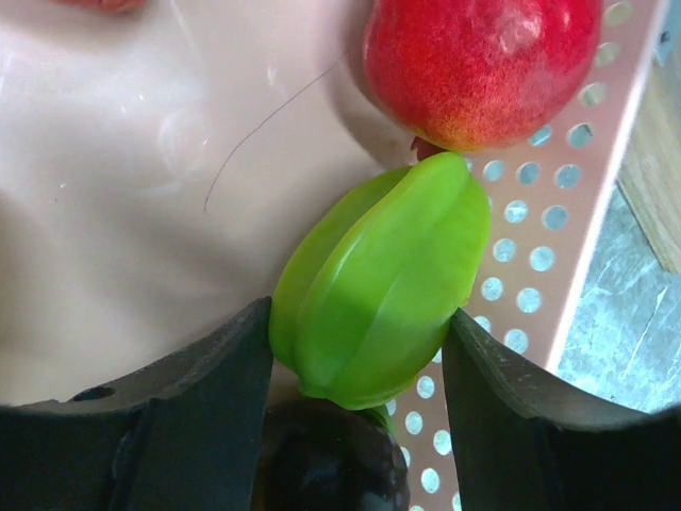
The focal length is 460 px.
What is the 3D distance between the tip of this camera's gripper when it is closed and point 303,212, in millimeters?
49

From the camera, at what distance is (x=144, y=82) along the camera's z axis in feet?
0.463

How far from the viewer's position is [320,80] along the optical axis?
0.170 meters

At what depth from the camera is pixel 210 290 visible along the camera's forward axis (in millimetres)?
163

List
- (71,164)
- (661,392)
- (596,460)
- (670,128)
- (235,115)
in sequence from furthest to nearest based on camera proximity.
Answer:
(661,392), (670,128), (235,115), (71,164), (596,460)

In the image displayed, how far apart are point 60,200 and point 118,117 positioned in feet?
0.095

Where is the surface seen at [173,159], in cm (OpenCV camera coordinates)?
(-5.2, -3.0, 15.0)

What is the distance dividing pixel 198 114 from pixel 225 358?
88mm

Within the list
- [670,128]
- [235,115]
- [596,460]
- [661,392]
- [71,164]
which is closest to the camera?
[596,460]

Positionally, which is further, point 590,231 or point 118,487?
point 590,231

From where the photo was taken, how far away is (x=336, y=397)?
12.8 centimetres

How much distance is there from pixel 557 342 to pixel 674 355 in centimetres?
38.9

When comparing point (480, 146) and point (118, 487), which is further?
point (480, 146)

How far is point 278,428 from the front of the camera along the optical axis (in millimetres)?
150

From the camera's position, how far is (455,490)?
15.8cm

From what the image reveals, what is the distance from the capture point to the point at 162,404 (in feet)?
0.233

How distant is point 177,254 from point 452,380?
0.315ft

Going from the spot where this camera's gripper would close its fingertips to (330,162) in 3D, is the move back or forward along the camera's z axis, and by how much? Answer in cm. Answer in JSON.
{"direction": "forward", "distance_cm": 2.9}

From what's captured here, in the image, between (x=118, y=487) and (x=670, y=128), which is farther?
(x=670, y=128)

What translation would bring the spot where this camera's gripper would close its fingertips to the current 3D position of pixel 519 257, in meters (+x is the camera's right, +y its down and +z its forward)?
(0.057, -0.018, 0.010)

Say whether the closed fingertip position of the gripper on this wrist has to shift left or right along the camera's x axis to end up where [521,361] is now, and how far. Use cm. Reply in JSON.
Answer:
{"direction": "right", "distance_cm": 3.1}

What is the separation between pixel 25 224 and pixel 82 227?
0.013m

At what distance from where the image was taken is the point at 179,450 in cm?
7.6

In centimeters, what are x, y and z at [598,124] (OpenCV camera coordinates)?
(8.7, -4.4, 14.7)

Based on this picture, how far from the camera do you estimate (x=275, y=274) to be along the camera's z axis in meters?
0.175

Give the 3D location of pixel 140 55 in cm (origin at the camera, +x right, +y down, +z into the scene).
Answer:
(-5.8, -5.8, 13.9)

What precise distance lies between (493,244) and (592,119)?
0.054 m
